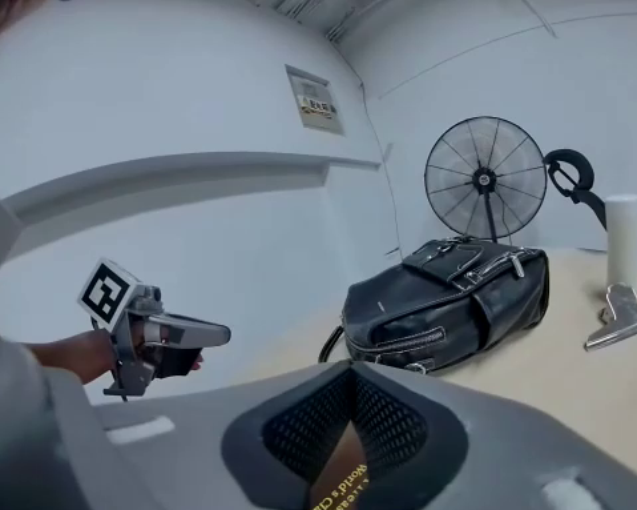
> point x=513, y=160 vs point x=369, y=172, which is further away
point x=369, y=172
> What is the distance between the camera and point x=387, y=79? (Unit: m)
1.42
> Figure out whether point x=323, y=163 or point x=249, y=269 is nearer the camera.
point x=249, y=269
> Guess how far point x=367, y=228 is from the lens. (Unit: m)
1.50
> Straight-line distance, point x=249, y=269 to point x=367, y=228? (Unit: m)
0.92
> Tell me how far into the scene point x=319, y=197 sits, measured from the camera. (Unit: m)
1.33
